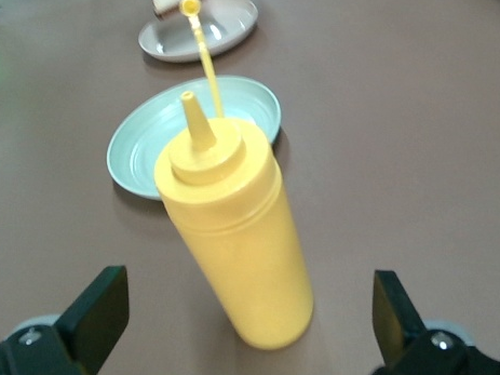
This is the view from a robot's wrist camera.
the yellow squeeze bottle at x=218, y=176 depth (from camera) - 191 mm
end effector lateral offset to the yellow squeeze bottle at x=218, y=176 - 18 mm to the left
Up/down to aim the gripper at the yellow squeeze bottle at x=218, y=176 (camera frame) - up
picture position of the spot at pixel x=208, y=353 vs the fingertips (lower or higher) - lower
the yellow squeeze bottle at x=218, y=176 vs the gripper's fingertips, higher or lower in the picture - higher
